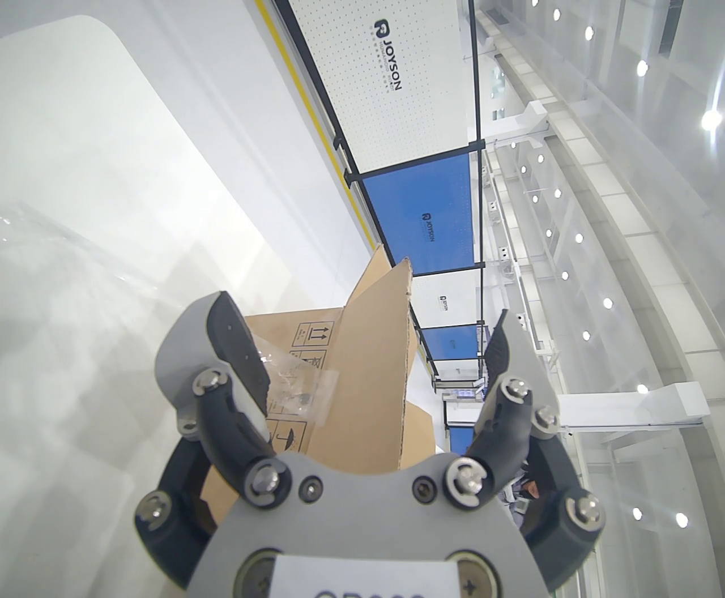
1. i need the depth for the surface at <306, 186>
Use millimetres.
Approx. 1756 mm.
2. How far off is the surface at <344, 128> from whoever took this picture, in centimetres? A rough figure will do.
Approx. 208 cm.
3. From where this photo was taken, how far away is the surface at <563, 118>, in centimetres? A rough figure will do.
Approx. 822 cm.
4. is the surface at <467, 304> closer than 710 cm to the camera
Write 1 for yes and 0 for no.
1
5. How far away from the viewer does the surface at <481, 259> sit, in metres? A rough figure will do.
Approx. 3.12 m.
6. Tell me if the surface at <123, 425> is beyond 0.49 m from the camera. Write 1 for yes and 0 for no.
0
